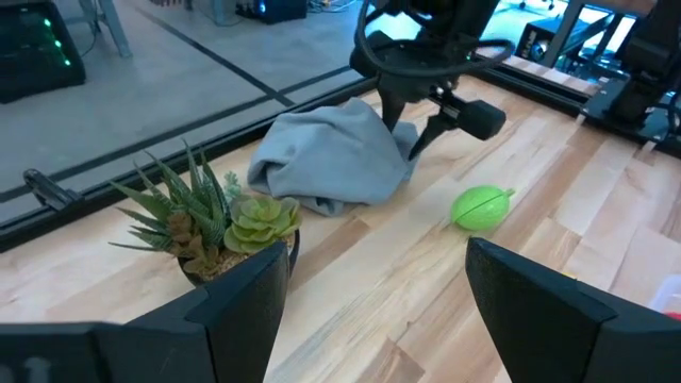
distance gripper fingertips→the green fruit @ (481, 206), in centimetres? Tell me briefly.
The green fruit @ (481, 206) lies roughly 30.5 centimetres from the fingertips.

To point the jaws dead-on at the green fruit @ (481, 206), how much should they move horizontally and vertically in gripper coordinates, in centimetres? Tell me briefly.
Go 14.0 centimetres to the right and 8.6 centimetres down.

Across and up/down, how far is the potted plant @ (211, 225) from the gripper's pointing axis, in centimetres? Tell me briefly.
Move 11.2 centimetres to the left and 5.6 centimetres down.

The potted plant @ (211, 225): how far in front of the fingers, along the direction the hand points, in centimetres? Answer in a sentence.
Depth-wise, along the approach, the potted plant @ (211, 225) lies in front of the fingers by 14.3 centimetres.

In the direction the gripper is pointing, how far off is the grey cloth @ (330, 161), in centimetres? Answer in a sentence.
Along the tool axis, the grey cloth @ (330, 161) sits beyond the tool tip by 28.6 centimetres.

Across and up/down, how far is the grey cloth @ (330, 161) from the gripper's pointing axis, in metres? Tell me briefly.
Shift 0.027 metres to the left and 0.042 metres down.

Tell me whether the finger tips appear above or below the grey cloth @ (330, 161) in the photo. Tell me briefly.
The finger tips appear below the grey cloth @ (330, 161) in the photo.

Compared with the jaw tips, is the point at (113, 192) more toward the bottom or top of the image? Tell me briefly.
The point at (113, 192) is closer to the top edge than the jaw tips.

